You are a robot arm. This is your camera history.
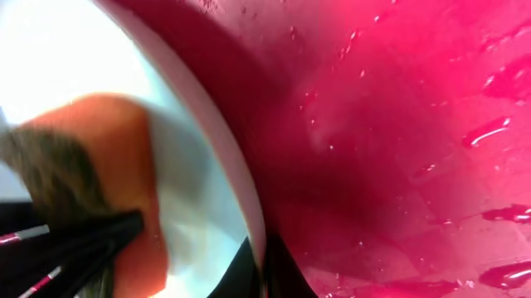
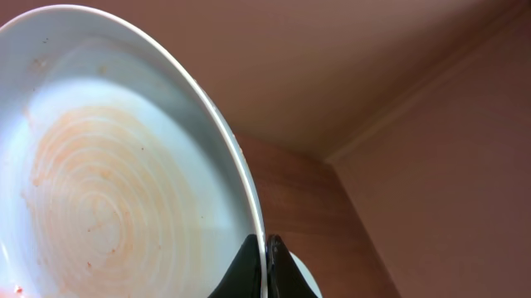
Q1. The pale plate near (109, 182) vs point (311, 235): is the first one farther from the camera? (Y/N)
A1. N

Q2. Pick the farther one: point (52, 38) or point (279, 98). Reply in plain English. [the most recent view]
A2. From the camera's viewpoint, the farther of point (52, 38) and point (279, 98) is point (279, 98).

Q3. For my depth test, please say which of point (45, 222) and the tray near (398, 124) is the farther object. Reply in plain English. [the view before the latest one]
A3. Comparing the tray near (398, 124) and point (45, 222), the more distant object is point (45, 222).

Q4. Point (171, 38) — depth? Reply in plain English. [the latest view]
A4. The scene depth at point (171, 38) is 0.427 m.

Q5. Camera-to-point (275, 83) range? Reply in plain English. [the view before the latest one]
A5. The depth of point (275, 83) is 0.073 m.

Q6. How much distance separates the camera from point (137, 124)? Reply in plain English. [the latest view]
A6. Point (137, 124) is at a depth of 0.119 m.

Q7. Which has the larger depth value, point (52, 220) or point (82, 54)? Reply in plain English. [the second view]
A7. Comparing point (82, 54) and point (52, 220), the more distant object is point (52, 220).

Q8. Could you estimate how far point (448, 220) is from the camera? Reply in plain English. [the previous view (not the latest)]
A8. Point (448, 220) appears at a camera distance of 0.066 m.

